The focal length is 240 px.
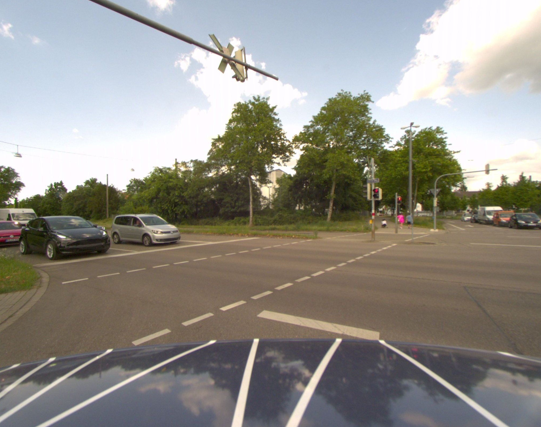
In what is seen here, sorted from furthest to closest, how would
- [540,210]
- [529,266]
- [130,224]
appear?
[540,210]
[130,224]
[529,266]

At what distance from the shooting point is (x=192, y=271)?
7.08 meters

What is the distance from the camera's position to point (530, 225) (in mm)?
24230

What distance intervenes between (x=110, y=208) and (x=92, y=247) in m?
55.3

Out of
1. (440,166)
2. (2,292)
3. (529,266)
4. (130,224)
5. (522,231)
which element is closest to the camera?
(2,292)

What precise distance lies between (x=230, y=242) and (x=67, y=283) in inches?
325

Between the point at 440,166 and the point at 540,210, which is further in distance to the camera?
the point at 540,210

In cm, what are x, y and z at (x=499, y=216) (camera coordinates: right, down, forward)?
(2703, 33, 3064)

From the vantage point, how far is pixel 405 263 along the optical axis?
8061mm

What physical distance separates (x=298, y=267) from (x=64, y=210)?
7769 cm

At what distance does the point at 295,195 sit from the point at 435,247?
2486cm

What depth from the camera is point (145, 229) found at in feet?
38.3

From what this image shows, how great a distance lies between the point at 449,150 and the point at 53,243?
41089mm

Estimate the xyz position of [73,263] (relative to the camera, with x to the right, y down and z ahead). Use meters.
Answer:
(-7.16, 1.83, 8.41)

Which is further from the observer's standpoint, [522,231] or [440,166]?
[440,166]

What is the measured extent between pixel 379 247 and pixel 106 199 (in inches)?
2440

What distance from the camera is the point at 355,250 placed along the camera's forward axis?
10823mm

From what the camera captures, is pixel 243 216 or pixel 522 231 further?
pixel 243 216

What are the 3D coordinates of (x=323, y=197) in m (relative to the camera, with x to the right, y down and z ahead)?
(7.46, -2.22, 35.51)

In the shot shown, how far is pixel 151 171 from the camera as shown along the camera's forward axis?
121ft

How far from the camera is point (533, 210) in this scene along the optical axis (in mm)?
69974

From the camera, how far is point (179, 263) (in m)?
8.20

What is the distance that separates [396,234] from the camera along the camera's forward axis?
64.3ft
